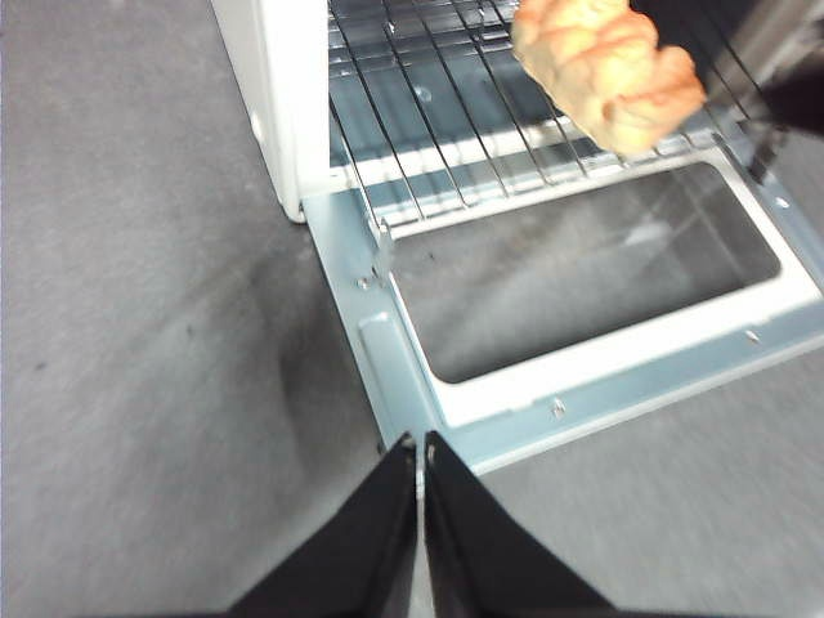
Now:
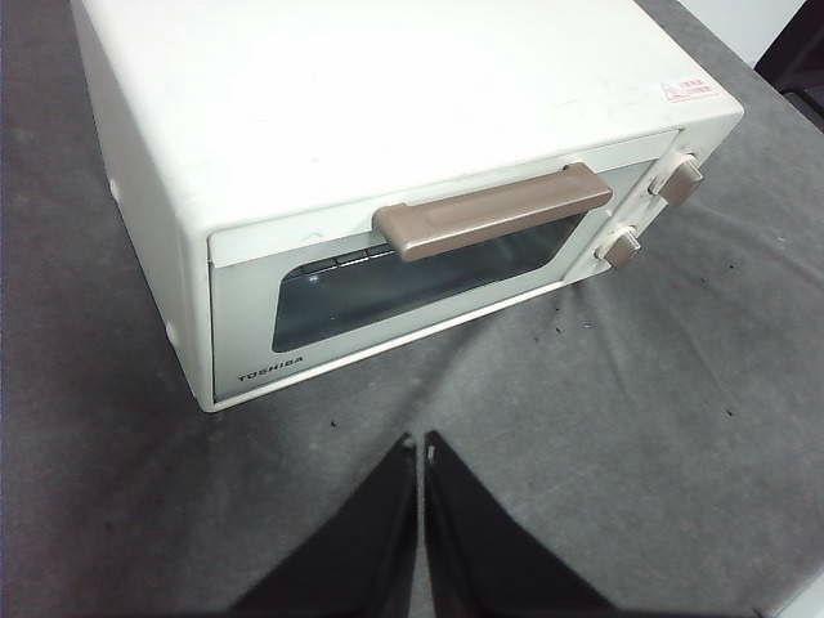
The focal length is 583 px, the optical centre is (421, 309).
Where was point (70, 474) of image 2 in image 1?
[154, 274]
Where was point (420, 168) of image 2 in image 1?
out of view
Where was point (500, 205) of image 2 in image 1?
out of view
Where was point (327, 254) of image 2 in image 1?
out of view
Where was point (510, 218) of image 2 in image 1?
out of view
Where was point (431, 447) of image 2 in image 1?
on the gripper
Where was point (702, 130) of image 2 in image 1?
out of view
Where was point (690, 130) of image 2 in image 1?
out of view
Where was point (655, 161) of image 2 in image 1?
out of view
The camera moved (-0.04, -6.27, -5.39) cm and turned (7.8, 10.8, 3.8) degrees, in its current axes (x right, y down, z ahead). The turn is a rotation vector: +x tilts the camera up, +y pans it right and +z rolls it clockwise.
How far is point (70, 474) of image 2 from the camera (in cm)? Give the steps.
Match in image 1: (154, 274)
Lens distortion: small
Corrected for the turn = (154, 274) rotated by (-7.8, -10.8, -3.8) degrees = (6, 378)
Disparity in y = 378 - 474 = -96 px
Pixels from centre = 378 - 309 = 69 px
Depth = (focal length × move down - pixels from centre × move ahead) / disparity = (583 × (-6.27) - 69 × (-5.39)) / (-96) = (-3655.41 - (-371.91)) / (-96) = -3283.5 / (-96) = 34.2 cm
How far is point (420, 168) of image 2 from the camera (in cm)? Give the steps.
Match in image 1: out of view, so can't triangulate
Estimated depth ≈ 27.2 cm
